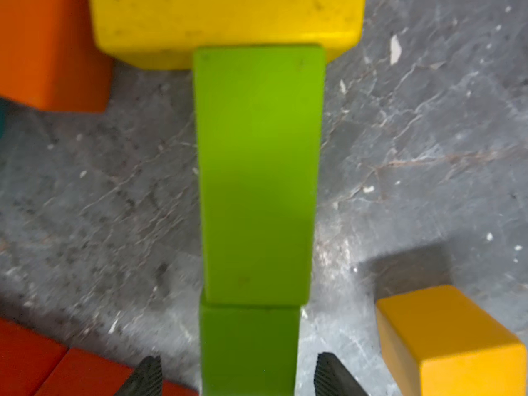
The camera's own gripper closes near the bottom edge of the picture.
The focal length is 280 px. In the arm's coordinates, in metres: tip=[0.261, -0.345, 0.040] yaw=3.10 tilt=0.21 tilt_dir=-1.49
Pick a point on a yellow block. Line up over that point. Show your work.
Yellow block: at (456, 361)
Going straight down, the gripper lands at: (238, 377)
Gap right in the picture ≈ 0.061 m
Gap up in the picture ≈ 0.017 m
Picture right, in the arm's axes = (cos(yaw), sin(yaw)) = (cos(3.10), sin(3.10)) = (-0.999, 0.042)
Picture up, in the arm's axes = (-sin(yaw), cos(yaw)) = (-0.042, -0.999)
Move = gap right · picture right + gap up · picture up = 0.061 · (-0.999, 0.042) + 0.017 · (-0.042, -0.999) = (-0.062, -0.014) m
Goal = tip + move = (0.261, -0.345) + (-0.062, -0.014) = (0.199, -0.359) m
Distance to move = √((-0.062)² + (-0.014)²) = 0.064 m
Lined up before moving (within 0.02 m)? 0.064 ≥ 0.02, so no
